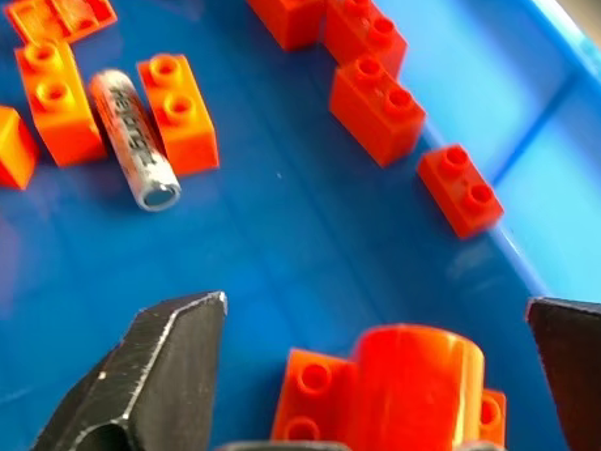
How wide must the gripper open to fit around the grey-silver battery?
Approximately 1.3 centimeters
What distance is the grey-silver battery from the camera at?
Approximately 15.3 centimeters
